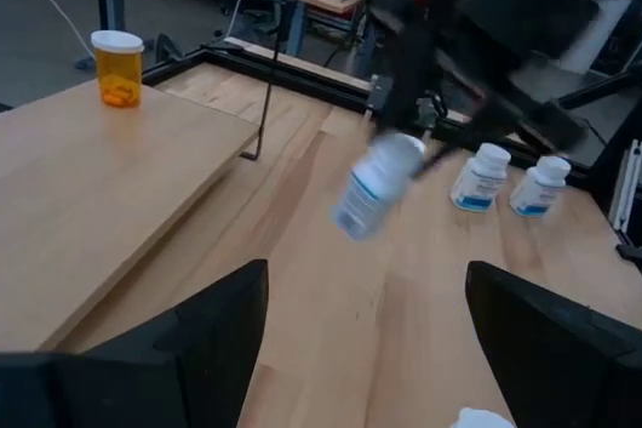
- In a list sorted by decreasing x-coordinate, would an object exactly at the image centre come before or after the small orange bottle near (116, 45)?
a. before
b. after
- a
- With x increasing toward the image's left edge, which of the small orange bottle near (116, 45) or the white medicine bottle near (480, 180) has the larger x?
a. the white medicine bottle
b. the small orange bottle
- b
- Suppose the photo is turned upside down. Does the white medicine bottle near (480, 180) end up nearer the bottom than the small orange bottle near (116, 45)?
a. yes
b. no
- b
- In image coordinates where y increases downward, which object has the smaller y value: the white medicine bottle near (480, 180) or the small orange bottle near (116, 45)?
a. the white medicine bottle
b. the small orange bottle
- b
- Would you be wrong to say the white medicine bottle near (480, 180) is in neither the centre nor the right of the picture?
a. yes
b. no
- a
